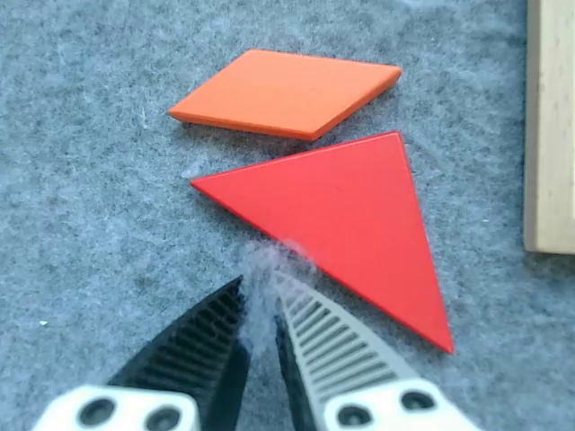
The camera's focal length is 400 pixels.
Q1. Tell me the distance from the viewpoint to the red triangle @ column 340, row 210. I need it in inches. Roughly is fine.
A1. Close to 5 inches.

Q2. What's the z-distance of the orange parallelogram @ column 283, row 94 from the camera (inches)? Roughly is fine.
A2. Somewhere near 5 inches.

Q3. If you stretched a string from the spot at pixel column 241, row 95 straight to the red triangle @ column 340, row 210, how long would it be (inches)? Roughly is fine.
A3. About 2 inches apart.

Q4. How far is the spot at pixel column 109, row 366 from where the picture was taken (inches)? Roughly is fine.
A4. Roughly 5 inches.

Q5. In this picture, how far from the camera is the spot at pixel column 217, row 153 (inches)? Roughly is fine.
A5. It's about 5 inches away.

